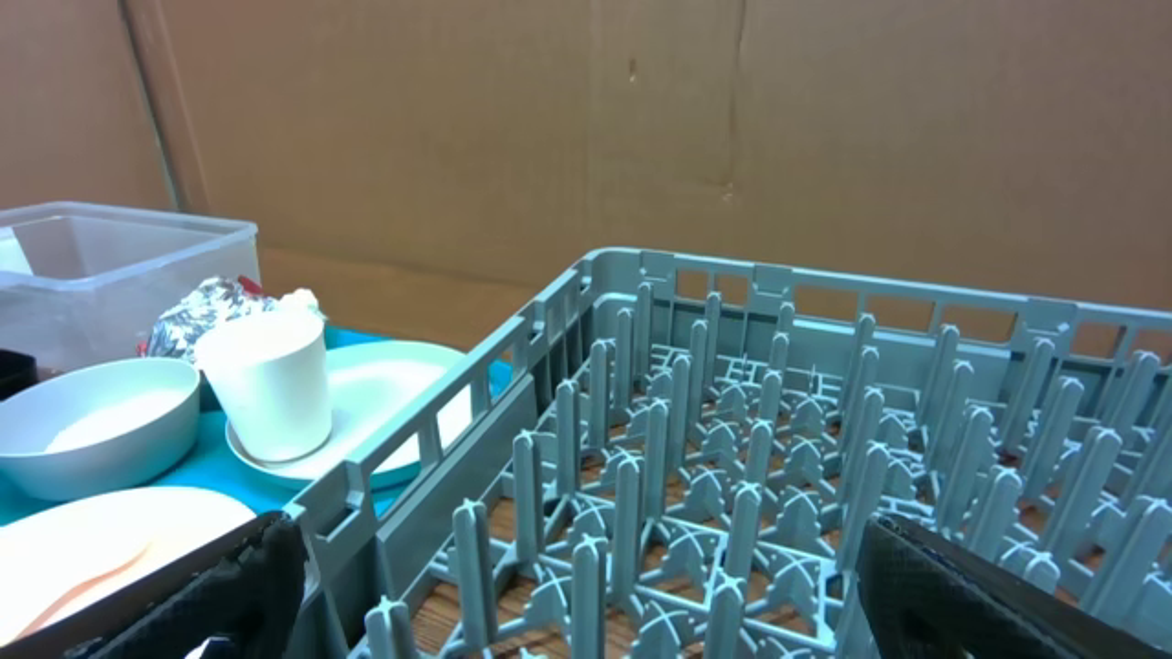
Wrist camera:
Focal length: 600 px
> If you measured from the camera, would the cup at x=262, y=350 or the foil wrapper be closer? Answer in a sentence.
That's the cup.
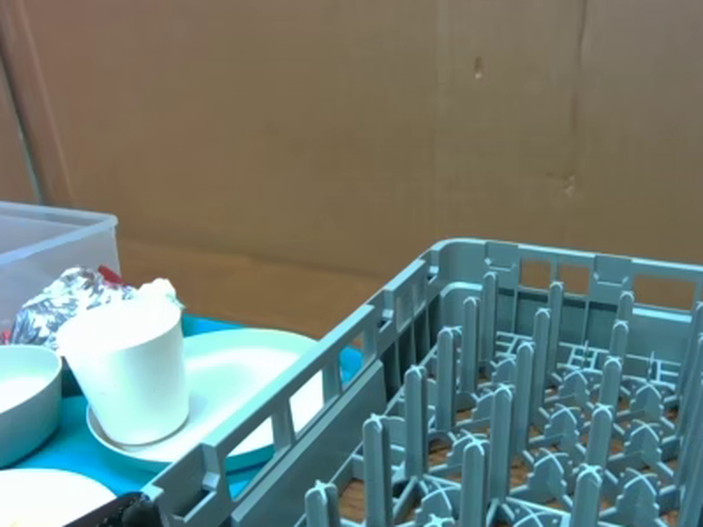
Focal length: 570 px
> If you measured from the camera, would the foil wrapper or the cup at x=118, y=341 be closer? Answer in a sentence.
That's the cup.
